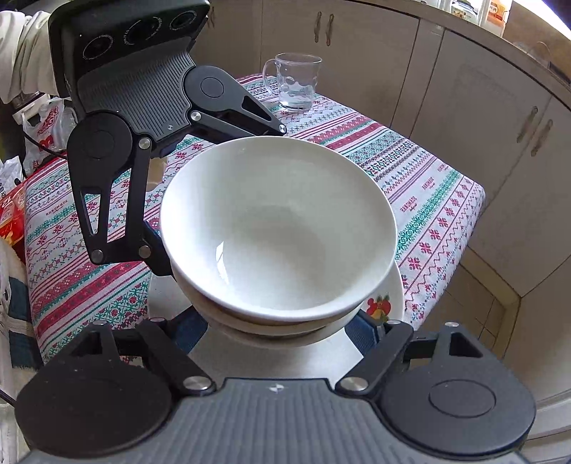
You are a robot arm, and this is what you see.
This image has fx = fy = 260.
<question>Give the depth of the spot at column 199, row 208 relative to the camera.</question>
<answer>Approximately 5.0 inches.</answer>
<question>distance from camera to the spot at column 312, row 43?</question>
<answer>Approximately 34.0 inches.</answer>
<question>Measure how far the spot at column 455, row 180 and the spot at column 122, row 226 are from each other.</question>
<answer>Approximately 18.3 inches.</answer>
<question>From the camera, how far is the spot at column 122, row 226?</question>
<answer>Approximately 10.3 inches.</answer>
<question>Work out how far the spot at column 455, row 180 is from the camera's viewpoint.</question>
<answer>Approximately 13.3 inches.</answer>
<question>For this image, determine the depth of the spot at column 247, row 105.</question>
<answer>Approximately 7.1 inches.</answer>
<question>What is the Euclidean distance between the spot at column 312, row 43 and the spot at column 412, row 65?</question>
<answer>Approximately 17.4 inches.</answer>
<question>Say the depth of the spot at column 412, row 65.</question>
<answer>Approximately 25.5 inches.</answer>
